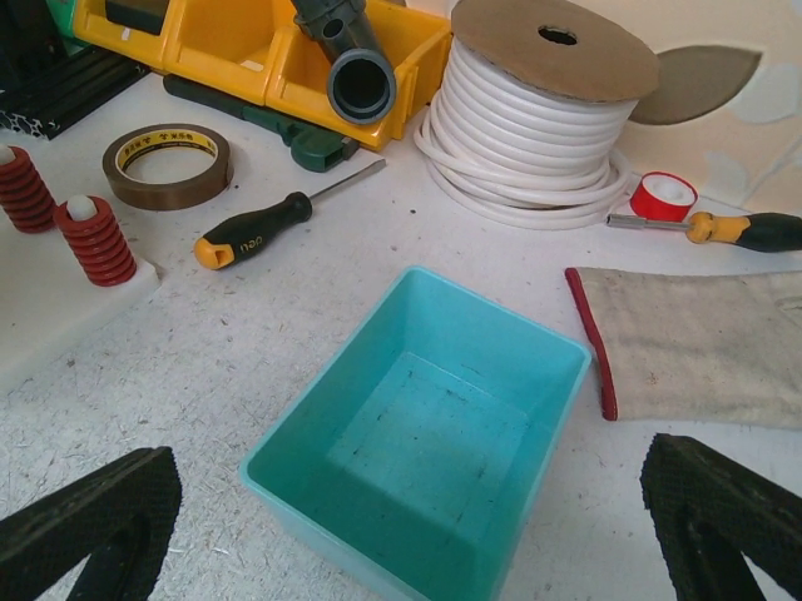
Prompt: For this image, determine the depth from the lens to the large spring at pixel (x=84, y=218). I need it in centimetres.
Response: That's 28.1 cm.

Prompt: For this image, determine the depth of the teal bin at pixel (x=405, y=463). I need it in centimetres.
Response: That's 26.9 cm.

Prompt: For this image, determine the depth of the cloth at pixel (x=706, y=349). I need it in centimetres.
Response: That's 32.2 cm.

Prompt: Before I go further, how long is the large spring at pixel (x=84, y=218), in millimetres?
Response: I make the large spring at pixel (x=84, y=218) about 61 mm.

